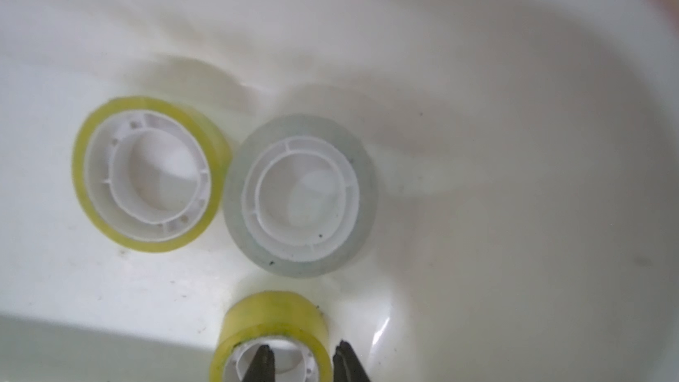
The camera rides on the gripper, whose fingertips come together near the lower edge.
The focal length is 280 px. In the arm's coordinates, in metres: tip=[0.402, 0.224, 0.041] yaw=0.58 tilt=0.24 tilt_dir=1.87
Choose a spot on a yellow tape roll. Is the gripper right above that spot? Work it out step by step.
Yellow tape roll: at (150, 228)
Spot straight below the gripper: (302, 353)
Gap right in the picture ≈ -0.047 m
Gap up in the picture ≈ 0.044 m
Picture right, in the arm's axes = (cos(yaw), sin(yaw)) = (cos(0.58), sin(0.58)) = (0.836, 0.548)
Picture up, in the arm's axes = (-sin(yaw), cos(yaw)) = (-0.548, 0.836)
Move = gap right · picture right + gap up · picture up = -0.047 · (0.836, 0.548) + 0.044 · (-0.548, 0.836) = (-0.063, 0.011) m
Target = tip + move = (0.402, 0.224) + (-0.063, 0.011) = (0.339, 0.235) m
Distance to move = √((-0.063)² + 0.011²) = 0.064 m
Lined up (within 0.02 m)? 0.064 ≥ 0.02, so no
